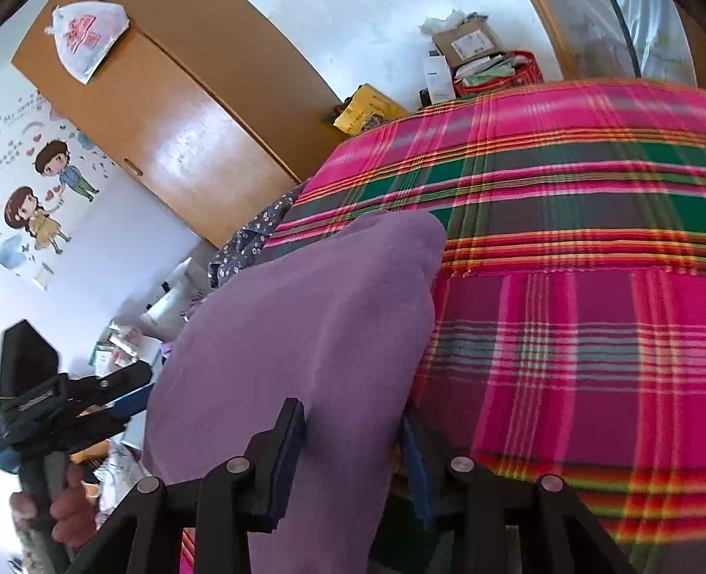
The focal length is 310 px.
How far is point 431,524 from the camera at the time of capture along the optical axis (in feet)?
0.192

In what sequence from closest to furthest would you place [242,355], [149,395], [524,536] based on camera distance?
[524,536] < [242,355] < [149,395]

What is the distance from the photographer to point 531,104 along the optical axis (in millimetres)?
260

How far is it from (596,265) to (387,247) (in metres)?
0.117

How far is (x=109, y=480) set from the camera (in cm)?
66.3

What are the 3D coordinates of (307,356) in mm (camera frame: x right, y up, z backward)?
(-21, -32, -140)

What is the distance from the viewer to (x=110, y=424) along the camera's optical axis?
19.6 cm

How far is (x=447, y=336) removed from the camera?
16.0 centimetres

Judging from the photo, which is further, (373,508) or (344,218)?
(344,218)

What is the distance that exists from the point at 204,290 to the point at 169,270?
28.7 cm

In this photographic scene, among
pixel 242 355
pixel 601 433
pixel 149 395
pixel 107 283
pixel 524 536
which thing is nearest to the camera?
pixel 524 536

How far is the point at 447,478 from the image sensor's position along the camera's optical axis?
2.73 inches

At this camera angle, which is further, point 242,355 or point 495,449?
point 242,355

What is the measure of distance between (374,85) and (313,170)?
0.509 meters

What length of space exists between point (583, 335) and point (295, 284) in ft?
0.532

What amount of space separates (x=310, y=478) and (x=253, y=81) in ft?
3.851

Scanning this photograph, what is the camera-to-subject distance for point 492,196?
0.676 ft

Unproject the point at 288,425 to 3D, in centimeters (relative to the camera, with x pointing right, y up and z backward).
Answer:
(-2.2, -4.7, -9.6)

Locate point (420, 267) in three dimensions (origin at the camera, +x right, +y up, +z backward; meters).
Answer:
(0.033, 0.010, -0.150)

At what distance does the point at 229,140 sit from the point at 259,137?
0.098 metres

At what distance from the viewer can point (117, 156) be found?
0.794 meters

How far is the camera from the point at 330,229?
31.0 centimetres

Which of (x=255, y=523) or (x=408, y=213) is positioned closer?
(x=255, y=523)
